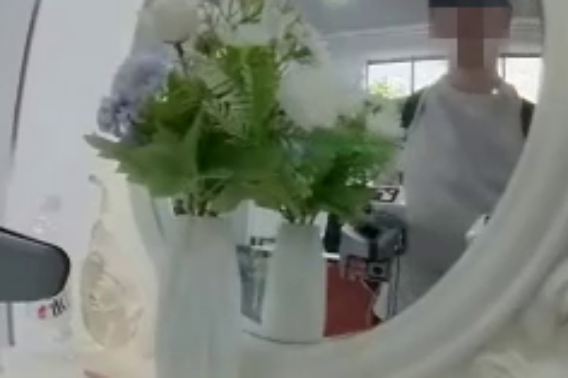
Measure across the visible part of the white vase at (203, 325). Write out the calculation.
Real size: about 6.4 cm
Endpoints: (157, 325), (239, 325)
Size in the image = 239 - 157 = 82 px
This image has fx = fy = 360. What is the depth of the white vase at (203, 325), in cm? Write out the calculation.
Depth = focal length * real size / size in the image = 360 * 6.4 / 82 = 28.1 cm
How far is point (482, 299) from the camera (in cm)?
21.4
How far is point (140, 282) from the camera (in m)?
0.42
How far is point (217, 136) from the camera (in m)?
0.24
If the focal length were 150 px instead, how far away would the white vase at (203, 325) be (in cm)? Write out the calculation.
Depth = focal length * real size / size in the image = 150 * 6.4 / 82 = 11.7 cm
